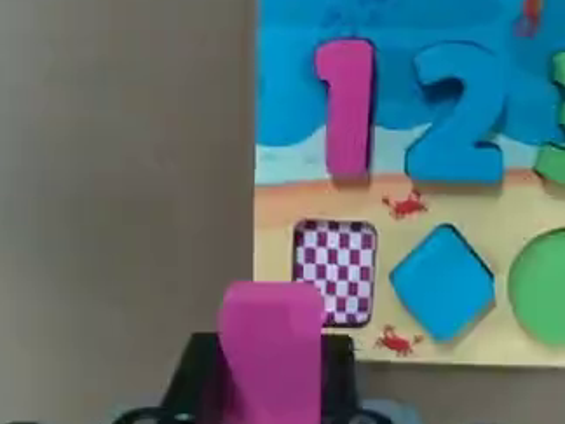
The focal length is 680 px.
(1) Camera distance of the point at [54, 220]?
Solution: ~21 cm.
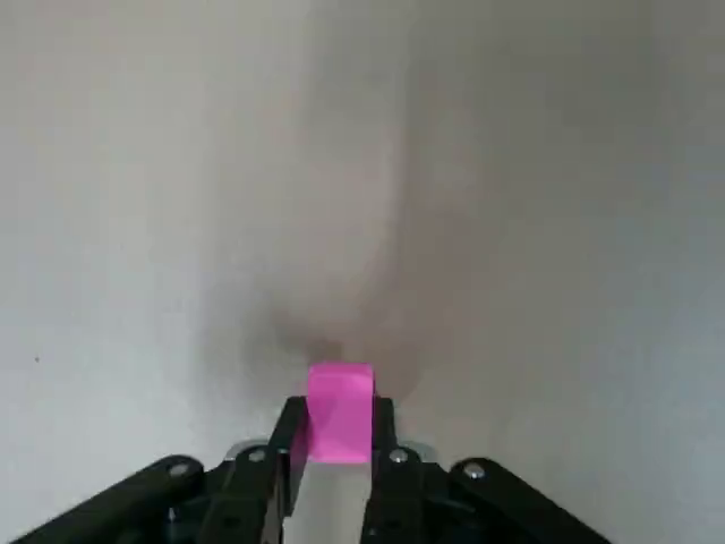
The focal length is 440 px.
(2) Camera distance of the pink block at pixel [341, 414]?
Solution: ~15 cm.
